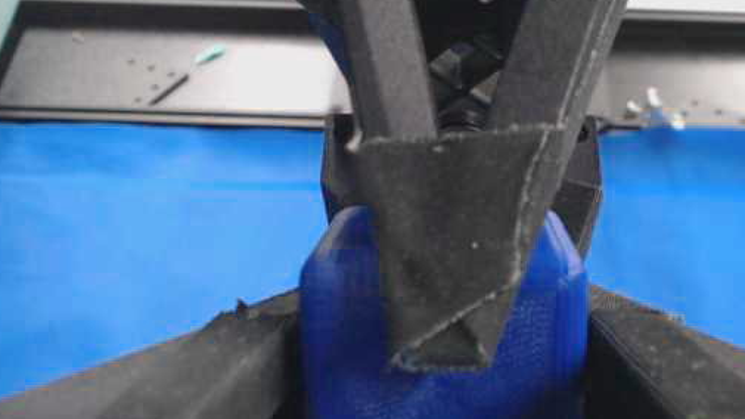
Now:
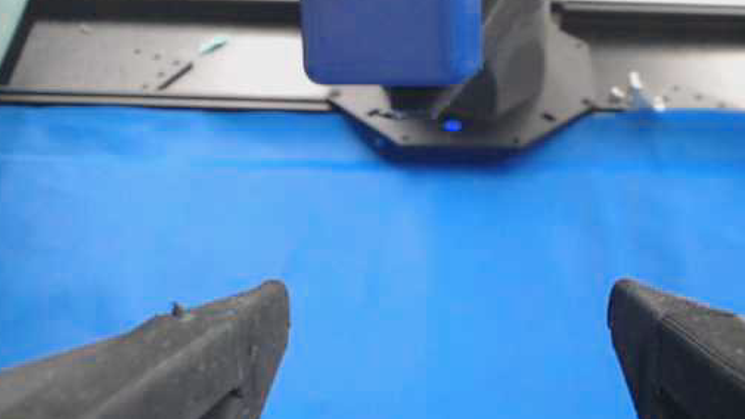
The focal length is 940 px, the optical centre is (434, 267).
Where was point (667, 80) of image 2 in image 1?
[686, 93]
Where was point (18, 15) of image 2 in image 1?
[7, 24]
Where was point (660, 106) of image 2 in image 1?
[678, 123]
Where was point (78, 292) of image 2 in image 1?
[64, 326]
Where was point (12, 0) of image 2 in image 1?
[1, 8]
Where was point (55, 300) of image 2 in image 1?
[39, 334]
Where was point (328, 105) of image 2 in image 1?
[331, 122]
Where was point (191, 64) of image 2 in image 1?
[186, 75]
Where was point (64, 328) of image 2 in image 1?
[47, 365]
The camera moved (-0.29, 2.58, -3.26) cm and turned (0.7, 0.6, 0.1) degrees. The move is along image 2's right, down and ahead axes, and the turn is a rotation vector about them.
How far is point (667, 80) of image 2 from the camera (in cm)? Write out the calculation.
Match in image 1: (686, 93)
Lens distortion: small
With the camera's turn undone = (686, 93) rotated by (-0.7, -0.6, -0.1) degrees = (675, 105)
Disparity in y = 105 - 80 = 25 px
Pixels from centre = 105 - 267 = -162 px
Depth = (focal length * move down - pixels from centre * move ahead) / disparity = (940 * 2.58 - (-162) * (-3.26)) / 25 = (2425.2 - 528.12) / 25 = 1897.08 / 25 = 75.9 cm
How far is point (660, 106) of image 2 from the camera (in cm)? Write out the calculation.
Match in image 1: (678, 123)
Lens distortion: small
With the camera's turn undone = (678, 123) rotated by (-0.7, -0.6, -0.1) degrees = (667, 135)
Disparity in y = 135 - 106 = 29 px
Pixels from centre = 135 - 267 = -132 px
Depth = (focal length * move down - pixels from centre * move ahead) / disparity = (940 * 2.58 - (-132) * (-3.26)) / 29 = (2425.2 - 430.32) / 29 = 1994.88 / 29 = 68.8 cm
